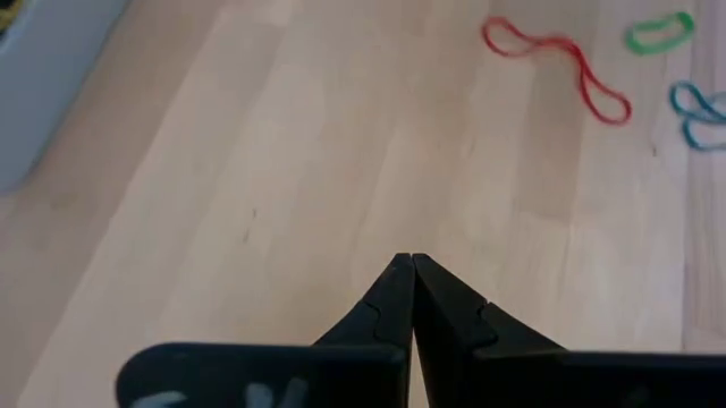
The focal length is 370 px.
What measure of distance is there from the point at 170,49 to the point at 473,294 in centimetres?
25.4

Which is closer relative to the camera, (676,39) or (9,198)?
(9,198)

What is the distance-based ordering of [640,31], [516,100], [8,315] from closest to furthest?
[8,315]
[516,100]
[640,31]

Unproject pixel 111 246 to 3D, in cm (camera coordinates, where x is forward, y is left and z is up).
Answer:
(20.5, 14.4, -2.2)

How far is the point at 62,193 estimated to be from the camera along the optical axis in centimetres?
20.8

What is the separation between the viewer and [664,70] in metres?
0.311

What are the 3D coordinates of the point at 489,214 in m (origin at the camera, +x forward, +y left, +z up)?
(0.250, -0.084, -0.005)

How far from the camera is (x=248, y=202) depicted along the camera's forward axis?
224mm

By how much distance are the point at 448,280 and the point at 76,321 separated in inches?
8.20

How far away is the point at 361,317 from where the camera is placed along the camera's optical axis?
0.220 feet

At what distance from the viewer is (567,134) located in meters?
0.277

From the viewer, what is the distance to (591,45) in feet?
0.998

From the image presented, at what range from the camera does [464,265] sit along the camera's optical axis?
0.780ft

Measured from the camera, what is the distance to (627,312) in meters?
0.249

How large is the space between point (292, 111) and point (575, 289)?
0.225m

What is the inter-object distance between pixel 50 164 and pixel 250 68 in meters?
0.130

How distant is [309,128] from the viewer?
243 mm

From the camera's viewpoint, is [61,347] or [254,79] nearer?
[61,347]

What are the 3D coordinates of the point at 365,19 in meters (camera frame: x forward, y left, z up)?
(0.272, 0.000, 0.140)

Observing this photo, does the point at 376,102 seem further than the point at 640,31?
No

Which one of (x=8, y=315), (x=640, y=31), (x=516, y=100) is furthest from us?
(x=640, y=31)

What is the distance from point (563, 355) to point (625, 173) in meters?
0.304
